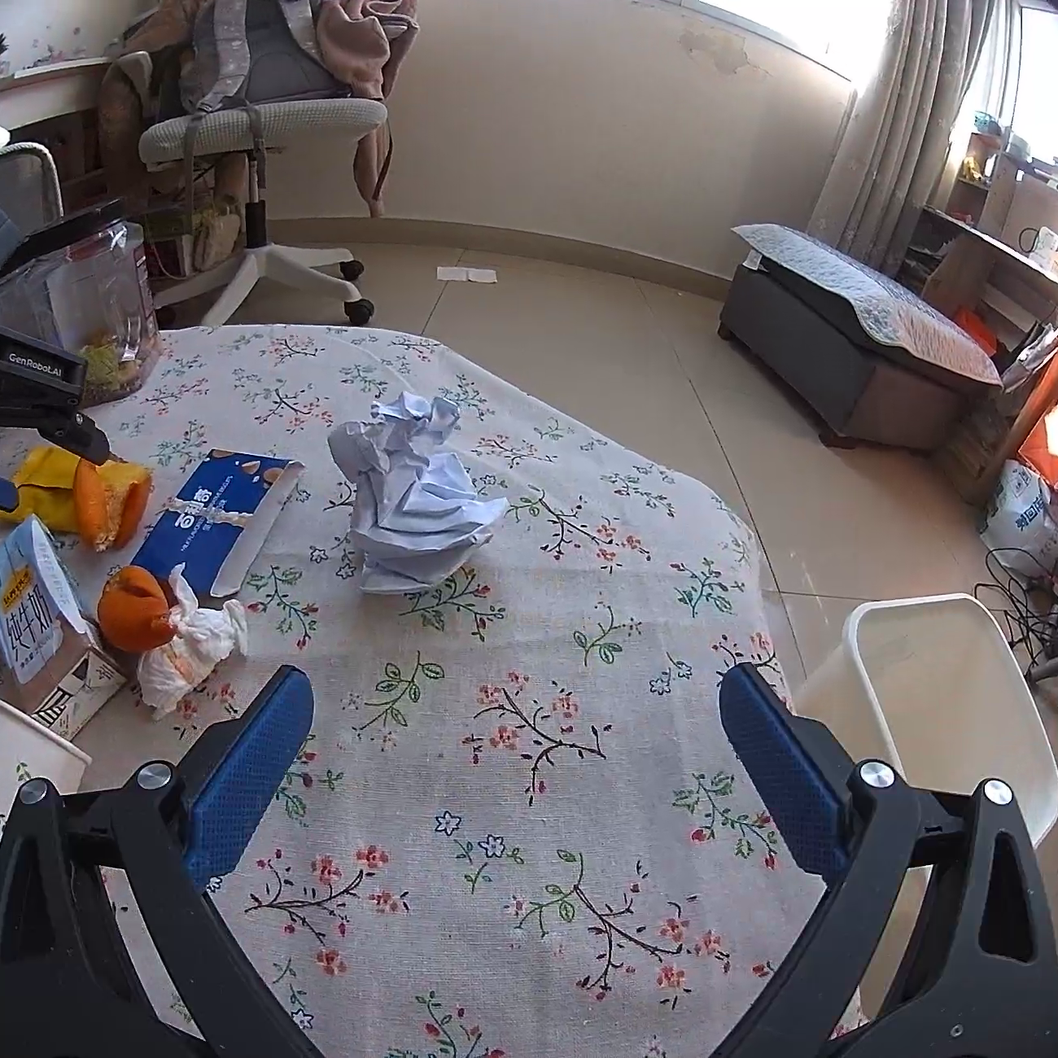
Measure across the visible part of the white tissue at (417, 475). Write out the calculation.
Actual span ≈ 7.7 cm
Opposite edges: (399, 398), (442, 580)
Span in pixels = √((442 − 399)² + (580 − 398)²) = 187 px
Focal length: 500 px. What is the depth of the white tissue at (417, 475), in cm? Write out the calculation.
Distance from the camera = focal length × actual span ÷ span in pixels = 500 × 7.7 ÷ 187 = 20.6 cm
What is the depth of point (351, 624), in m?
0.21
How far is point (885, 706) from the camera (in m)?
0.38
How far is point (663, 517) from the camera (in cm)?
29.1
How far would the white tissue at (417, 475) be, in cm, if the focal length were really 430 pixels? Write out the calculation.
Distance from the camera = focal length × actual span ÷ span in pixels = 430 × 7.7 ÷ 187 = 17.7 cm
